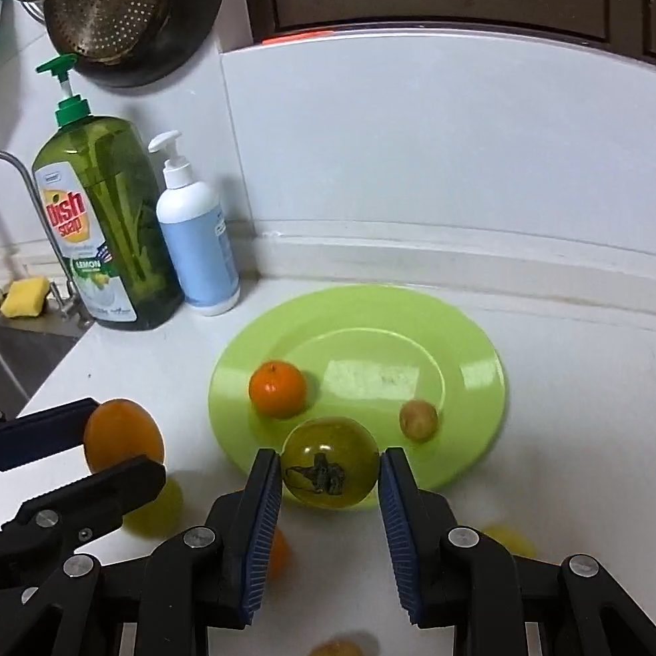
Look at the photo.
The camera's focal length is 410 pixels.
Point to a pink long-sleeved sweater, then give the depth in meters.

I don't see the pink long-sleeved sweater anywhere in the frame.

Point to the lime-green plate.

391,317

Find the depth of the green tomato @ 329,468. Give it in meters. Round it.

Approximately 0.11 m.

Point to a small brownish fruit.

418,419

